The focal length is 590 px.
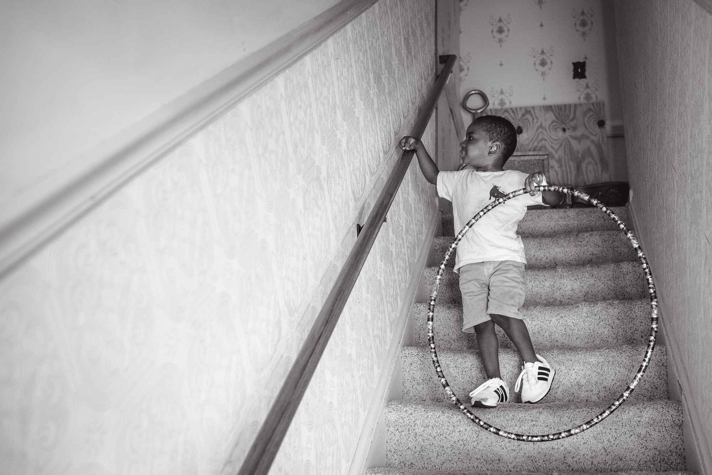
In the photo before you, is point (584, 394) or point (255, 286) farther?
point (584, 394)

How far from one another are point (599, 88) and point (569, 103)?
237mm

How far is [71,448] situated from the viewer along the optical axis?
60 cm

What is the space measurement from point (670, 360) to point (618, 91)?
2974 millimetres

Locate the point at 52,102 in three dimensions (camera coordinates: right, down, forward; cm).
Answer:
(-31, -14, 59)

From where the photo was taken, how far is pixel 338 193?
5.15ft

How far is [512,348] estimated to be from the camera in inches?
89.9

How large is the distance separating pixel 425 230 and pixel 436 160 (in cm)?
58

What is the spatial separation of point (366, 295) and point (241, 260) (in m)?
0.86

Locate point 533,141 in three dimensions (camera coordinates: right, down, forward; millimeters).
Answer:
(1366, -741, 4512)

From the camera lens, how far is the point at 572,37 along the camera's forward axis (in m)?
4.45

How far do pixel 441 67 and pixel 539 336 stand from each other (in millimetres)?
1860

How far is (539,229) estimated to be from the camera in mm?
3279

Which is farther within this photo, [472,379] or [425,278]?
[425,278]

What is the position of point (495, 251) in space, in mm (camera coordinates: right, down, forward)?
(557, 57, 2354)

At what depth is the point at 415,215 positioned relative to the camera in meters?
2.71

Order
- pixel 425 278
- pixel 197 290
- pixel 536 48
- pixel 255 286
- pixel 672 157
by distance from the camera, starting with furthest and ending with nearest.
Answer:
pixel 536 48 > pixel 425 278 > pixel 672 157 > pixel 255 286 > pixel 197 290

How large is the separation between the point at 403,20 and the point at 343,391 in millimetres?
1764

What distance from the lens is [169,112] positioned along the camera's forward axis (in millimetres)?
777

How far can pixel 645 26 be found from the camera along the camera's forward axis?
2531 millimetres

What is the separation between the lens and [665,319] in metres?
2.07

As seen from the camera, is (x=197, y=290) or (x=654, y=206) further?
(x=654, y=206)

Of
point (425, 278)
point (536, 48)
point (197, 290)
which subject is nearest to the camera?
point (197, 290)
